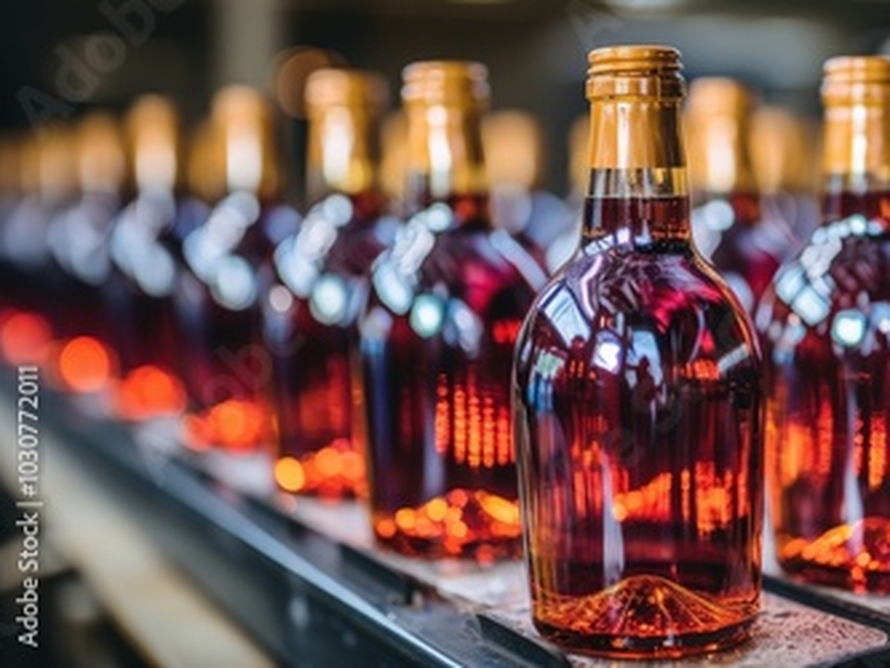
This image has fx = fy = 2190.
- depth of the glass bottle at (637, 404): 90 cm
- length estimate for the glass bottle at (637, 404): 25 cm
- the glass bottle at (637, 404) real width: 10 cm
- longest side of the bottle base at (642, 621): 9 cm
- the bottle neck at (637, 175) measured width: 4 cm
